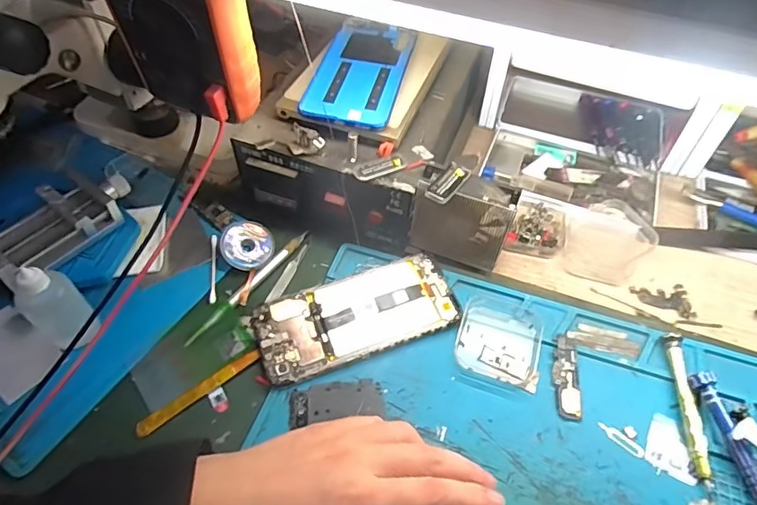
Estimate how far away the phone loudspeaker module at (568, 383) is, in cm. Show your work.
Opposite edges: (560, 335), (570, 421)
True size across the line of sight ≈ 6.7 cm
Size in the image = √((570 - 560)² + (421 - 335)²) = 87 px
Focal length ≈ 500 px
Depth = focal length · true size / size in the image = 500 · 6.7 / 87 = 38.5 cm
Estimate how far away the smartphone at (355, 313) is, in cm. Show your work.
Opposite edges: (258, 353), (449, 287)
True size across the line of sight ≈ 16.6 cm
Size in the image = √((449 - 258)² + (353 - 287)²) = 202 px
Depth = focal length · true size / size in the image = 500 · 16.6 / 202 = 41.1 cm
